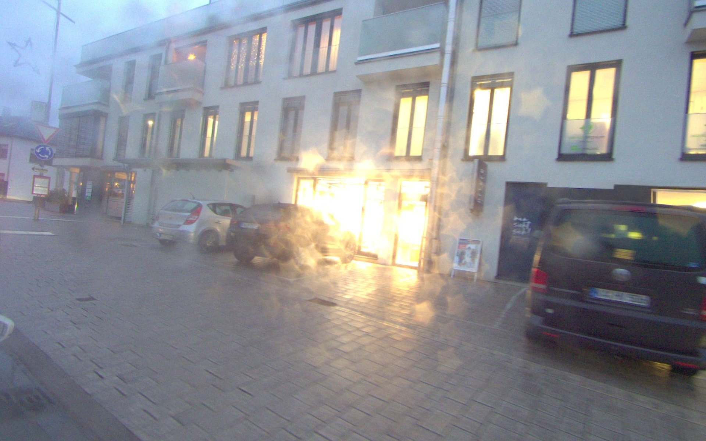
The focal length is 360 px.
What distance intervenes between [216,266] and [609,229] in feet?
24.1

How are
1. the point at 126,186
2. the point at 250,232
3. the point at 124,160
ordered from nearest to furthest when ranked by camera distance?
the point at 250,232, the point at 126,186, the point at 124,160

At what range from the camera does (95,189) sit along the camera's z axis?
21924mm

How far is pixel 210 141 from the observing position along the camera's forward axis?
56.3 ft

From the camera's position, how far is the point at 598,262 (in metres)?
4.14

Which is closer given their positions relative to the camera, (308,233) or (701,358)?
(701,358)

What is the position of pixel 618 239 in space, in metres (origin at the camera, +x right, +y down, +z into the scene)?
(2.95, 0.10, 4.05)

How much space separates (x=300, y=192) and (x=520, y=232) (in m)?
8.15

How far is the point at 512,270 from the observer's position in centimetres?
1016

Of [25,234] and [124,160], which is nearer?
[25,234]

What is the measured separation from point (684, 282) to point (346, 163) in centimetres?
1029

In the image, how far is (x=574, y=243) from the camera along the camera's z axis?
429cm

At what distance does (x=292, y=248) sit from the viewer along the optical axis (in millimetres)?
8209

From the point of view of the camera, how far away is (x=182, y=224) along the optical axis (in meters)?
9.64

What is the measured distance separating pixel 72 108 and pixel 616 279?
28.7 meters

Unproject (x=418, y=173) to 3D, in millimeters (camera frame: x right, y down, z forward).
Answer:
(1994, -1700, 11312)

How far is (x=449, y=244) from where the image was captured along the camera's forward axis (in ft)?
35.8

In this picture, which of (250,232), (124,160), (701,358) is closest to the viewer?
(701,358)

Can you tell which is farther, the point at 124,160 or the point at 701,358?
the point at 124,160

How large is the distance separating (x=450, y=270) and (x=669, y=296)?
23.2 feet

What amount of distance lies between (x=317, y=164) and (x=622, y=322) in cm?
1109

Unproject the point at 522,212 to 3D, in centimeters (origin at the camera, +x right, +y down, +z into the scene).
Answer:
(468, -47, 1012)

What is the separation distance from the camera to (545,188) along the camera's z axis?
9.83m
